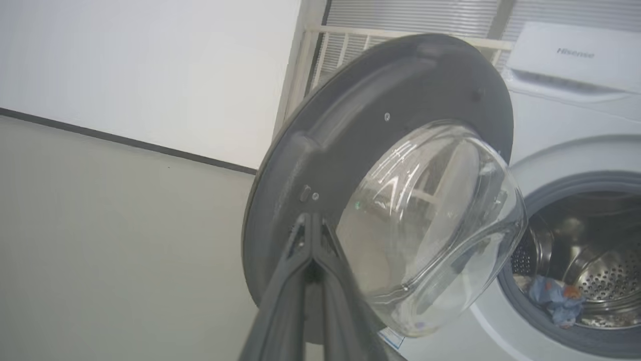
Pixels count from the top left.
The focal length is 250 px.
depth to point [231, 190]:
142.0 centimeters
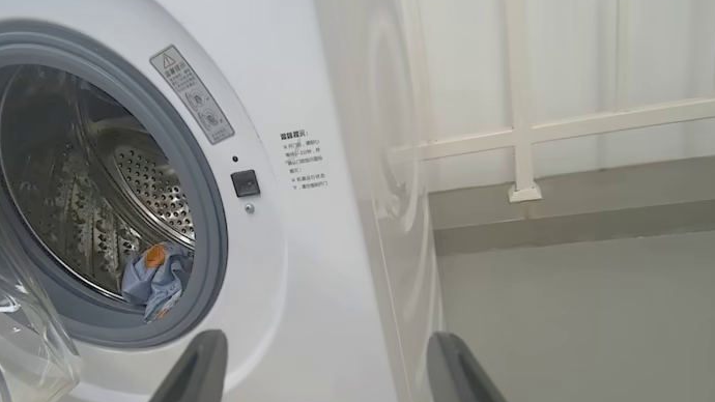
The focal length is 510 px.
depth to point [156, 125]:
43.9 centimeters
